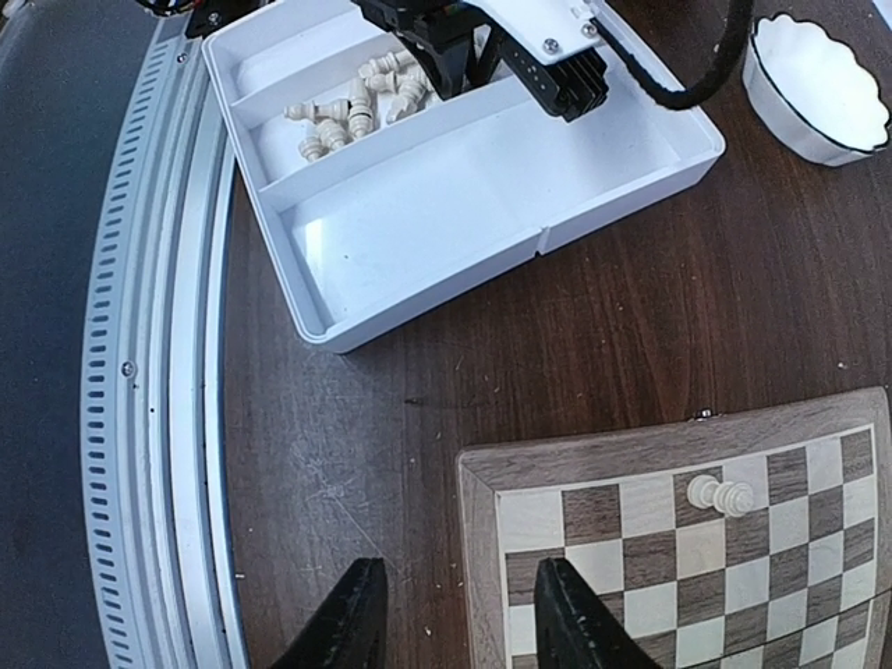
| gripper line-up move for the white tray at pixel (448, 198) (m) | 0.005 left, 0.048 up |
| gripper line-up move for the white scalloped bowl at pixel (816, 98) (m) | 0.304 right, 0.154 up |
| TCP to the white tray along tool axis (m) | 0.228 |
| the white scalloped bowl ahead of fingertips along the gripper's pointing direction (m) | 0.277 |
